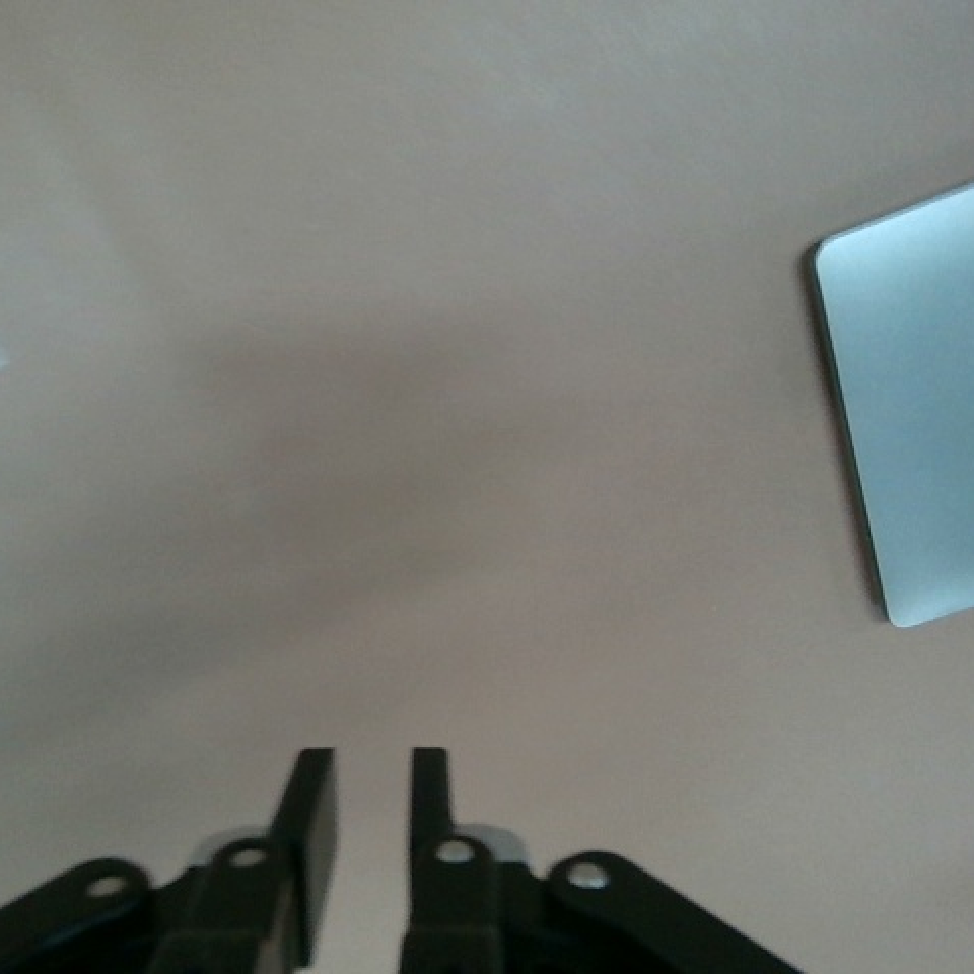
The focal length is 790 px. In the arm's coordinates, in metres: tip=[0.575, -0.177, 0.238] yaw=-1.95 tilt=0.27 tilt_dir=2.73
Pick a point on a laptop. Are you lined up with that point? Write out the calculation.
Laptop: at (940, 295)
Where the gripper would land: (402, 451)
Error right in the image ≈ 0.248 m
Error up in the image ≈ 0.071 m
Image right, in the arm's axes = (cos(yaw), sin(yaw)) = (cos(-1.95), sin(-1.95)) = (-0.370, -0.929)
Image up, in the arm's axes = (-sin(yaw), cos(yaw)) = (0.929, -0.370)
Move = error right × image right + error up × image up = 0.248 × (-0.370, -0.929) + 0.071 × (0.929, -0.370) = (-0.026, -0.257) m
New position = tip + move = (0.575, -0.177) + (-0.026, -0.257) = (0.549, -0.434) m
Distance to move = √((-0.026)² + (-0.257)²) = 0.258 m
Lined up (within 0.02 m)? 0.258 ≥ 0.02, so no
